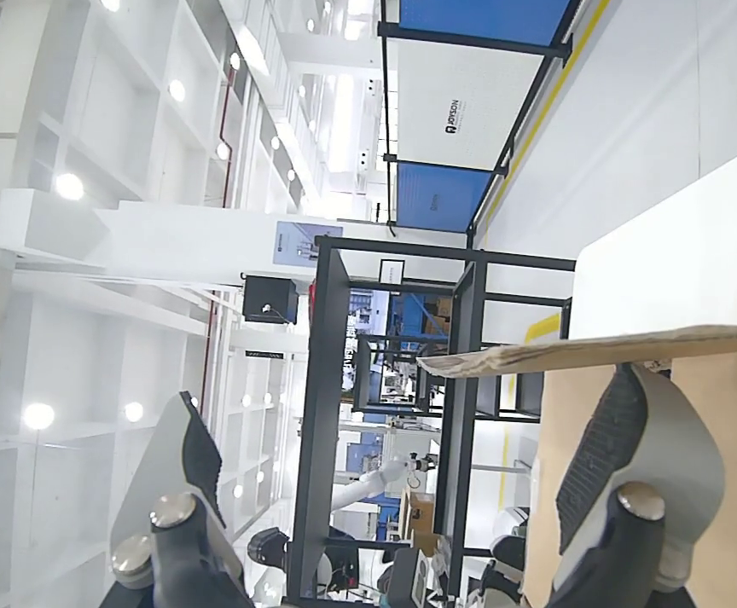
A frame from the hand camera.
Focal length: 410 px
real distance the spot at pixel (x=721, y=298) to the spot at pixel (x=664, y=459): 38.3 cm
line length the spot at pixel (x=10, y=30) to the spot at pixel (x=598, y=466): 372.3 cm
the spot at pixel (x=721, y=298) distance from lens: 33.8 cm
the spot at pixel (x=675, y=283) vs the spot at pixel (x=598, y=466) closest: the spot at pixel (x=598, y=466)
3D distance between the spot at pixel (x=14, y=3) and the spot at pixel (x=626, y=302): 371.0 cm
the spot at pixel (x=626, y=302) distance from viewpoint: 51.8 cm
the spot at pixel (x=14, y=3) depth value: 261.7 cm
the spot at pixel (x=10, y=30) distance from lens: 260.4 cm
